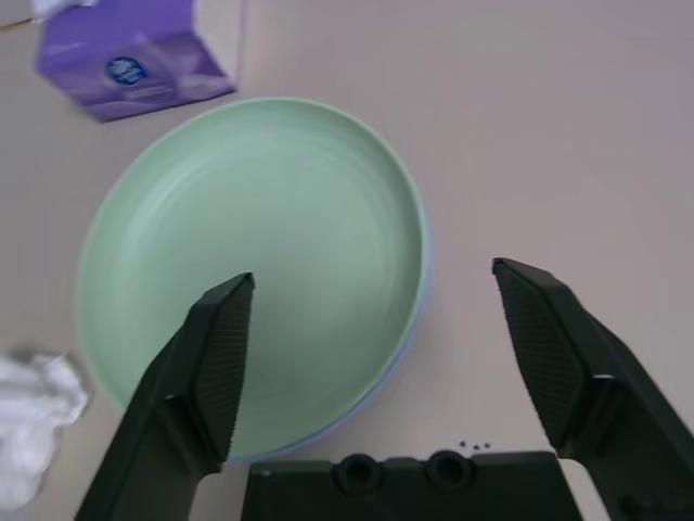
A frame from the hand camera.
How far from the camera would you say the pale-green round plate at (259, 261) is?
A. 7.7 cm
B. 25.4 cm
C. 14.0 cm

B

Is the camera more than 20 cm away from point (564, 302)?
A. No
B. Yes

A

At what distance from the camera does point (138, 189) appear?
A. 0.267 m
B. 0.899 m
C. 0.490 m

A

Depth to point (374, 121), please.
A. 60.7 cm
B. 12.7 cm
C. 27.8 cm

C

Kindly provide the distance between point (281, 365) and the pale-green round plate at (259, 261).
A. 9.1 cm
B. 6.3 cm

B

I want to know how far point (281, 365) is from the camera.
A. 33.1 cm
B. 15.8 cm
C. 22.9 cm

C

